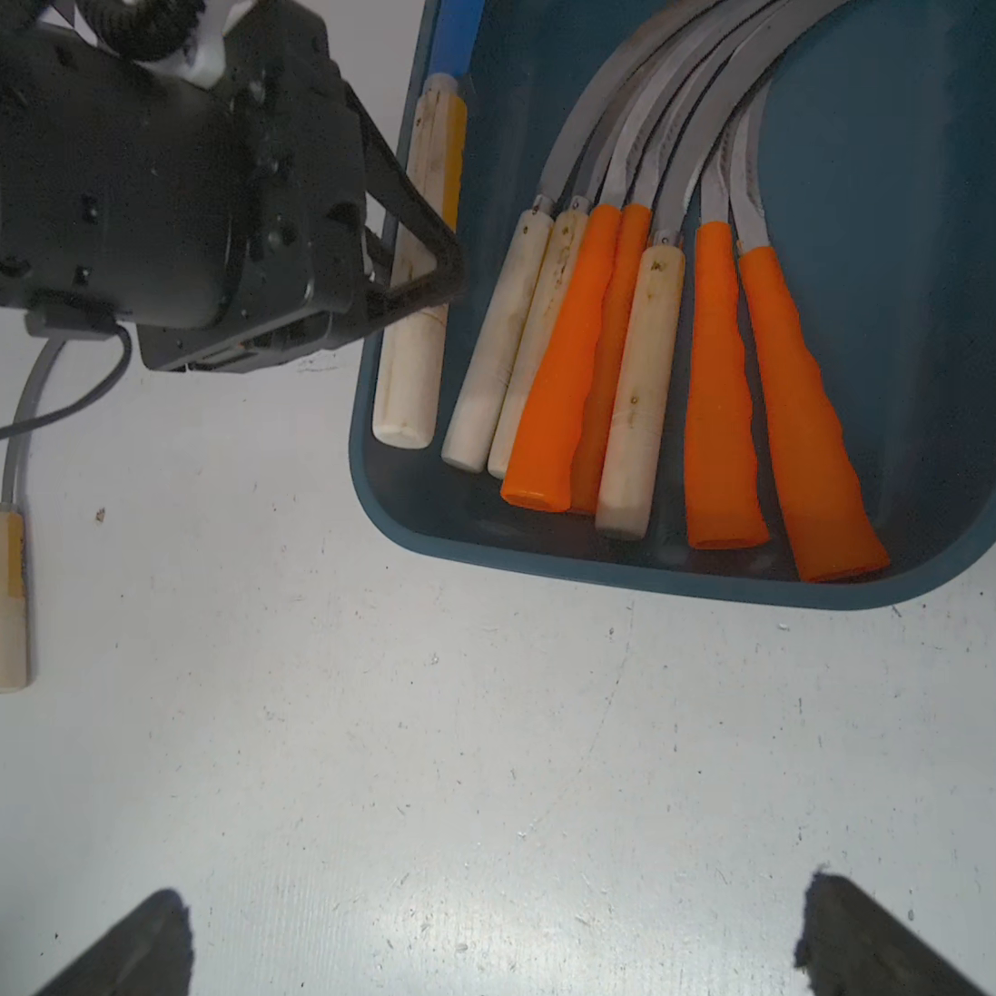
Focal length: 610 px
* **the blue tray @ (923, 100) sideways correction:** right 20.0 centimetres
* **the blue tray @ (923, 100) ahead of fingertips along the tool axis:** 25.1 centimetres
